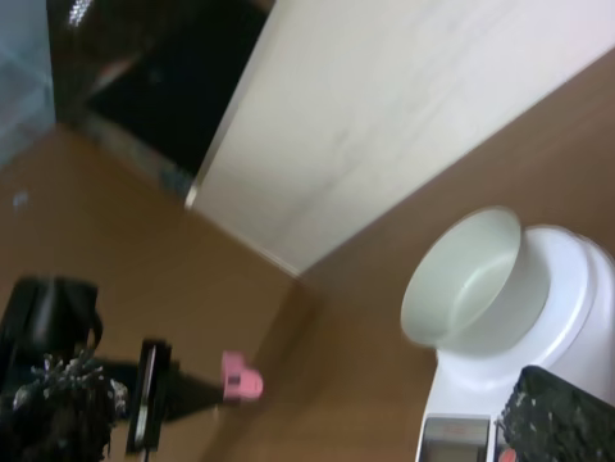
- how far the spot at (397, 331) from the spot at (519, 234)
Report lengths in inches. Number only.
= 10.7
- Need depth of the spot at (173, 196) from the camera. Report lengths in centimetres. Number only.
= 117.0
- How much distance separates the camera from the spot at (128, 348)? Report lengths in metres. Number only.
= 0.965
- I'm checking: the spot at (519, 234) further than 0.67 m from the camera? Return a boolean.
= False
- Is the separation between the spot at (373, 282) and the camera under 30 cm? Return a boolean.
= False
